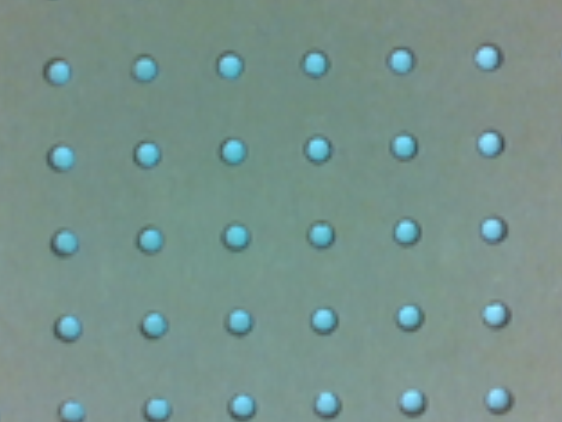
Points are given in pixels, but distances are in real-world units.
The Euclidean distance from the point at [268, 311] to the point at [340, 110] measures 6.2 centimeters.
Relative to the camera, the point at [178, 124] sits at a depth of 31.5 centimeters.
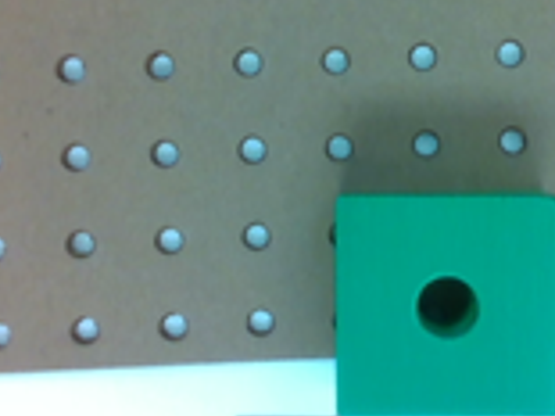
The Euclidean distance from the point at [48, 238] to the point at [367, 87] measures 9.9 centimeters.
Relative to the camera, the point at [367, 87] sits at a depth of 30.6 centimeters.
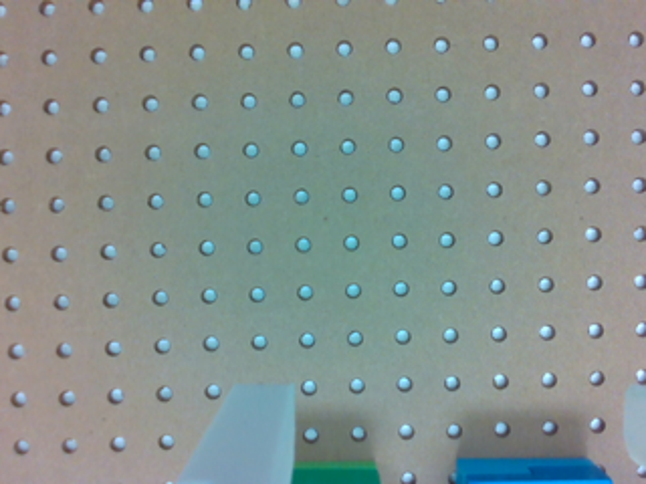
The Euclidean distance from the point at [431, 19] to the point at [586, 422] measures 22.1 centimeters.
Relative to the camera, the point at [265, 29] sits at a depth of 31.4 centimeters.
